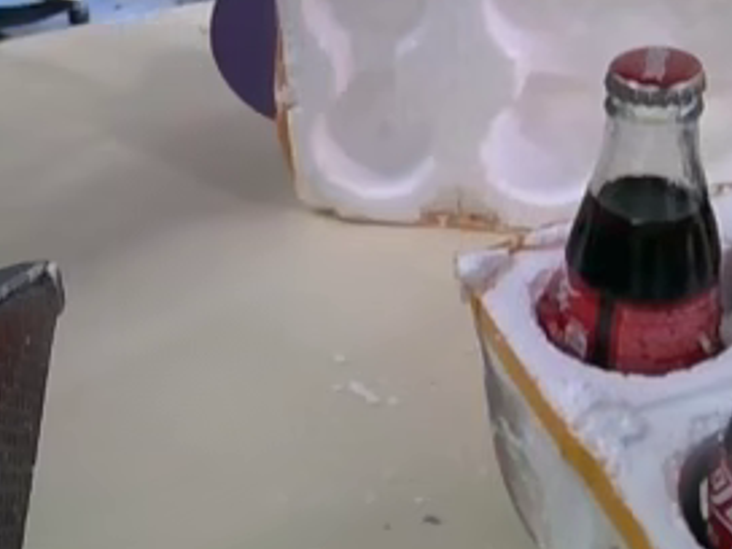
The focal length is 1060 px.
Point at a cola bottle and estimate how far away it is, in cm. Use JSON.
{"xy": [631, 300], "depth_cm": 31.3}
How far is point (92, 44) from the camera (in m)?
0.793
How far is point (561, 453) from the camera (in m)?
0.305
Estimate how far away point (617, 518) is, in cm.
27.9
